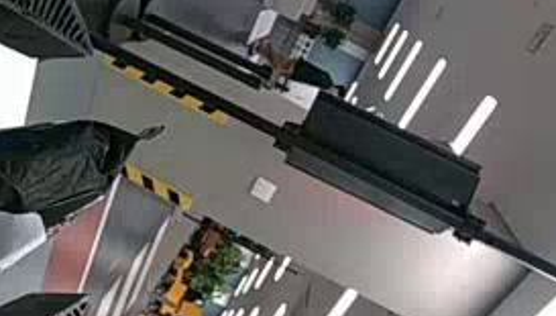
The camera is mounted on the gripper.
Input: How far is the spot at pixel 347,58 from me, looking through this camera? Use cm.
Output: about 1106.5 centimeters
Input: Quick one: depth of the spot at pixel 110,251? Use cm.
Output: about 436.4 centimeters
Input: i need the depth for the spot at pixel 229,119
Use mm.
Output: about 2394 millimeters
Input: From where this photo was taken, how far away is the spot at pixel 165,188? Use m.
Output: about 2.594 meters
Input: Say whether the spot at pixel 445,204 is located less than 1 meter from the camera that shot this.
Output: nope
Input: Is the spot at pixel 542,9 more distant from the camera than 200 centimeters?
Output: yep
